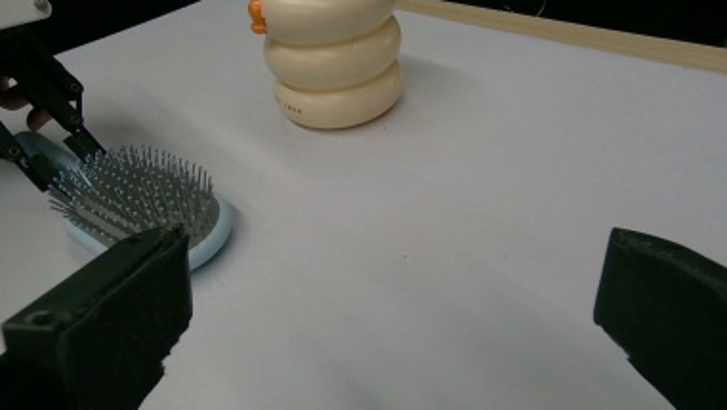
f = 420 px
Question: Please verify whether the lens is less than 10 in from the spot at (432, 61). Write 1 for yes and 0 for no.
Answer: 0

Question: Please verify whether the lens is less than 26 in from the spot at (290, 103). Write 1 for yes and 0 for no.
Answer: 1

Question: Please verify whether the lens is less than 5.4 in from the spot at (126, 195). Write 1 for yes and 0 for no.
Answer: 0

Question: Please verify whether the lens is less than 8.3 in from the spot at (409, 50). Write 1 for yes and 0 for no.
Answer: 0

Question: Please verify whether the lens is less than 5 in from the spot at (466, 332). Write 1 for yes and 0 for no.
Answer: 0

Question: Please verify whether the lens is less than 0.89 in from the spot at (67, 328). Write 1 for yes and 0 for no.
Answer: 0

